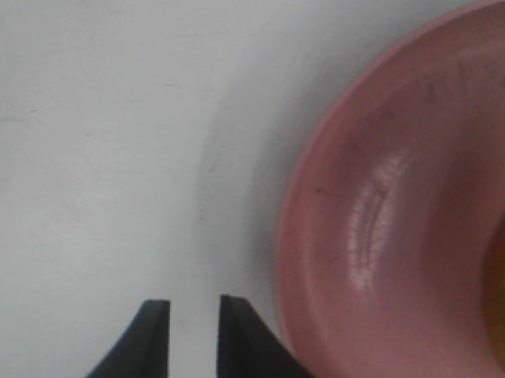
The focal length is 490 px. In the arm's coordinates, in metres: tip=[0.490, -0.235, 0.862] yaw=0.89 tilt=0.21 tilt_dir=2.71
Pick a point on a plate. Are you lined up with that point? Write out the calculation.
Plate: at (370, 237)
Where the gripper would land: (199, 236)
Offset right in the picture ≈ 0.077 m
Offset up in the picture ≈ 0.002 m
Picture right, in the arm's axes = (cos(yaw), sin(yaw)) = (cos(0.89), sin(0.89)) = (0.629, 0.777)
Picture up, in the arm's axes = (-sin(yaw), cos(yaw)) = (-0.777, 0.629)
Move = offset right * picture right + offset up * picture up = 0.077 * (0.629, 0.777) + 0.002 * (-0.777, 0.629) = (0.047, 0.061) m
Goal = tip + move = (0.490, -0.235) + (0.047, 0.061) = (0.537, -0.174) m
Length of the move = sqrt(0.047^2 + 0.061^2) = 0.077 m
Lined up (within 0.02 m)? 0.077 >= 0.02, so no
